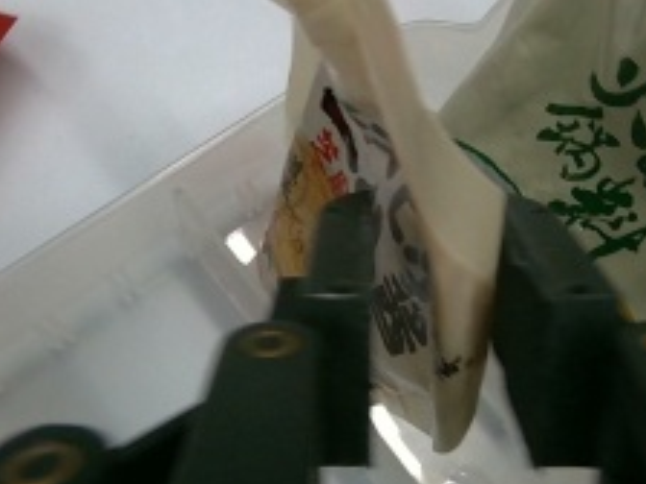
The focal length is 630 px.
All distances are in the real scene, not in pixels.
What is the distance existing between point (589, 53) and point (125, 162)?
16.1cm

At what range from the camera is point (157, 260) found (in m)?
0.22

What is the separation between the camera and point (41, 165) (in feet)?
0.75

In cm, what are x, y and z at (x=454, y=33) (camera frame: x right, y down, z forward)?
(5.7, -9.0, 26.1)

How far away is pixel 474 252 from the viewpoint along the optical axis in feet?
0.29

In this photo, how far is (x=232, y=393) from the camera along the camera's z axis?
6.3 cm

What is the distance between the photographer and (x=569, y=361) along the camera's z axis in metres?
0.07

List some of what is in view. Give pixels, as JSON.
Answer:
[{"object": "spout pouch", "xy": [402, 217]}]

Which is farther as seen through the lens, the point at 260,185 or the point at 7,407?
the point at 260,185

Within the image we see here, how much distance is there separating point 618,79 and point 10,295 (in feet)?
0.65

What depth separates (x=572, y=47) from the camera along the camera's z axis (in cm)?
15.7

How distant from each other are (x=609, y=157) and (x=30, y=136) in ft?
0.64

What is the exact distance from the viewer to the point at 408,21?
0.857ft

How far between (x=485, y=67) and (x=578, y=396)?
129mm

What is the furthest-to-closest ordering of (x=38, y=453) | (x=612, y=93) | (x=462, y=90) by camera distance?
(x=462, y=90)
(x=612, y=93)
(x=38, y=453)

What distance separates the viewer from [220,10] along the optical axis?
0.25 metres

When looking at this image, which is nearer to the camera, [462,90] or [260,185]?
[462,90]

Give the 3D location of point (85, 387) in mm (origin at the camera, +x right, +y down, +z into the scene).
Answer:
(-76, 47, 212)
